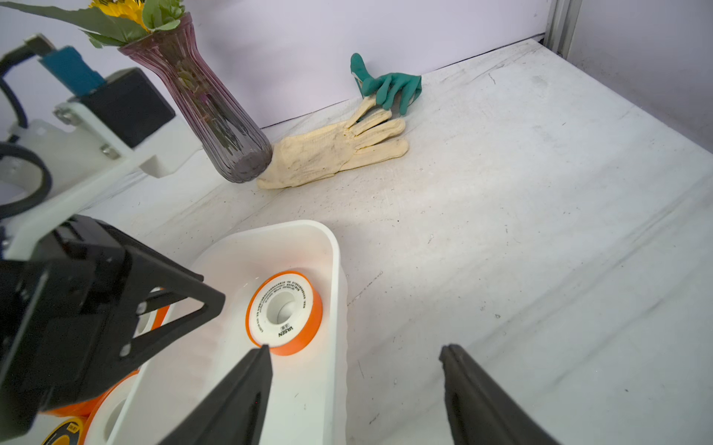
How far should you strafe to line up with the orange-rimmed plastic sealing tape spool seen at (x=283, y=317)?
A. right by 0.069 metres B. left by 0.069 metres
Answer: B.
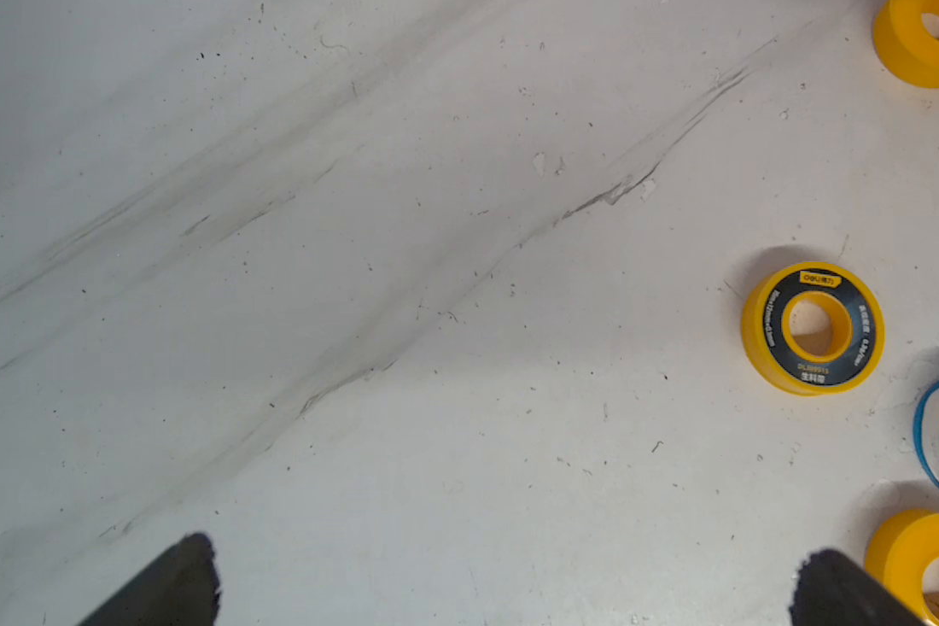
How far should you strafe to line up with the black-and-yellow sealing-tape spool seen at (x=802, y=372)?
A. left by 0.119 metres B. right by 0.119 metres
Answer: B.
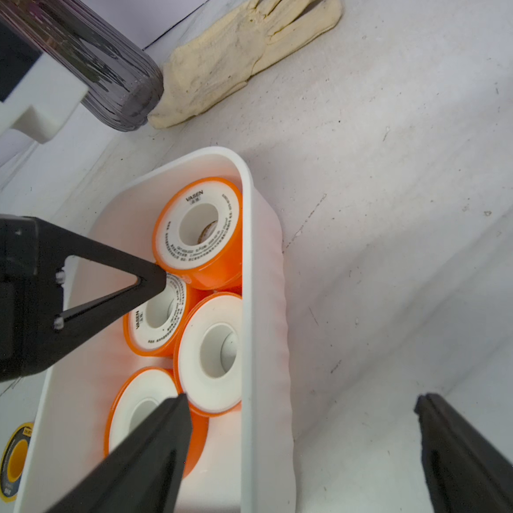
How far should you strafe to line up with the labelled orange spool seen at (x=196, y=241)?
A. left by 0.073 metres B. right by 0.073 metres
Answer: A.
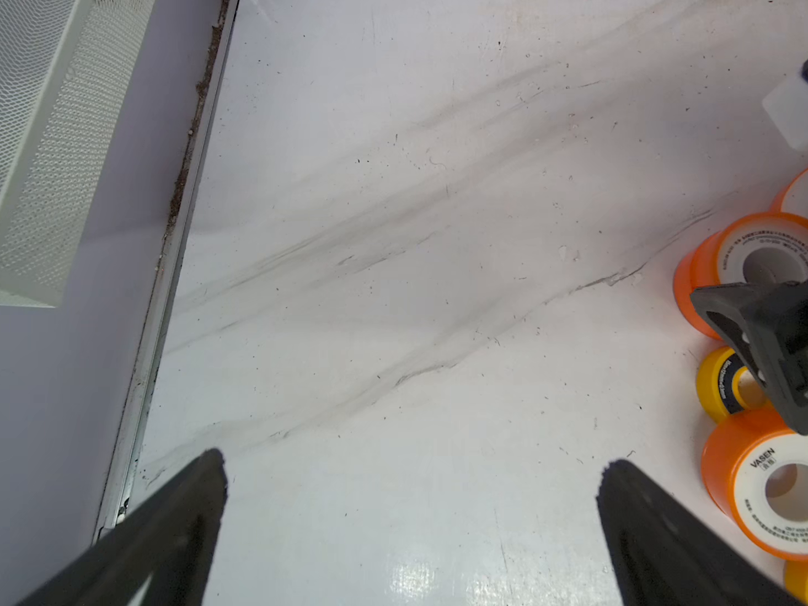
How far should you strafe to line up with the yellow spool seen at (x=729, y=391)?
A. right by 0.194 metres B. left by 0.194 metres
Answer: A.
